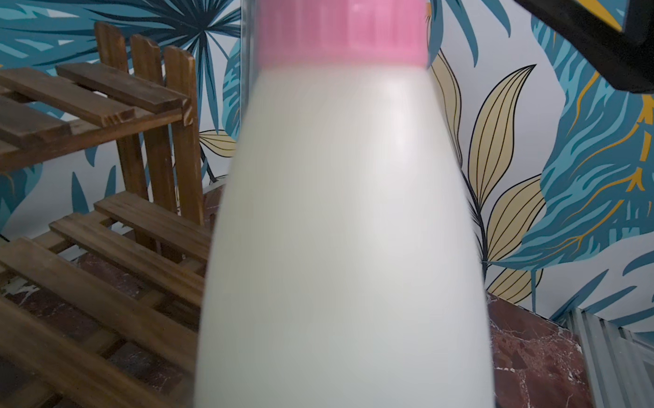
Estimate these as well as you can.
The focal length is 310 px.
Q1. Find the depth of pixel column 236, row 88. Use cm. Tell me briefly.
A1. Roughly 67.6 cm from the viewpoint.

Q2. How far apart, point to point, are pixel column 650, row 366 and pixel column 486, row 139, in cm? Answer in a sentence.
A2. It's about 43.0 cm.

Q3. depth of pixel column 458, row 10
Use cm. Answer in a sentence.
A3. It's about 46.9 cm away.

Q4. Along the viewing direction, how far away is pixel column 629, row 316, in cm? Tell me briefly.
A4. 51.3 cm.

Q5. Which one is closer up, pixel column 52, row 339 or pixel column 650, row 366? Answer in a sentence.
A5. It looks like pixel column 52, row 339 is nearer.

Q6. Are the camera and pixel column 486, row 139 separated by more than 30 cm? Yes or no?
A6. yes

